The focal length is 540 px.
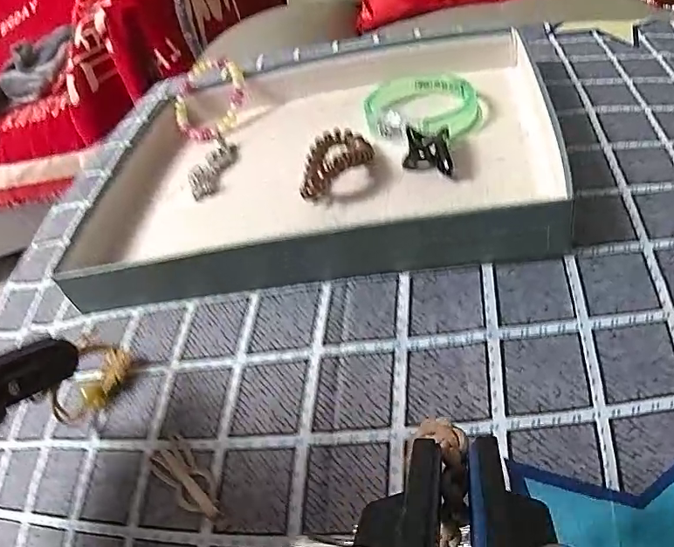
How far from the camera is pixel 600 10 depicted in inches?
24.48

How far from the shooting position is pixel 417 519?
0.261ft

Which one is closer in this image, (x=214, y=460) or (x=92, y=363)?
(x=214, y=460)

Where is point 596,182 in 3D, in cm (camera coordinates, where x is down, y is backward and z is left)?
(-5.2, -26.6, -13.9)

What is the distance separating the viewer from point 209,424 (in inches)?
9.12

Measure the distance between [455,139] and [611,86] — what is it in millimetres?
130

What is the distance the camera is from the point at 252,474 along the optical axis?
20.8 centimetres

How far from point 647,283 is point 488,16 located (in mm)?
623

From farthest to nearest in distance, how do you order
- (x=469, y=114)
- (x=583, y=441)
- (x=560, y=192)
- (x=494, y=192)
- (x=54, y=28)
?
(x=54, y=28) → (x=469, y=114) → (x=494, y=192) → (x=560, y=192) → (x=583, y=441)

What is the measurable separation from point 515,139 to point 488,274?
0.112m

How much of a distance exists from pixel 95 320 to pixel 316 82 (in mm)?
241

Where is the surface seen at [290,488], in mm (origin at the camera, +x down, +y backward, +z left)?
(83, -199, 21)

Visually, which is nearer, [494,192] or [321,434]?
[321,434]

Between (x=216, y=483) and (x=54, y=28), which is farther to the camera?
(x=54, y=28)

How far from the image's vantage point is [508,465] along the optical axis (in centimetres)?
17.8

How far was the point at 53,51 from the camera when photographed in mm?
1129

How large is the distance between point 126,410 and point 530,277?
0.683ft

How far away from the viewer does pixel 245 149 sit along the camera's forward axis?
1.257 ft

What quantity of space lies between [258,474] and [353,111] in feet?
0.870

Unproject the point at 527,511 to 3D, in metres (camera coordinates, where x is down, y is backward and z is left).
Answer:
(0.040, -0.080, -0.031)

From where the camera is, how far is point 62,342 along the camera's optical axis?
8.39 inches

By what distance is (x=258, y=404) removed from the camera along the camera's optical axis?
23.1 cm

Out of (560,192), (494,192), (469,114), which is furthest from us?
(469,114)
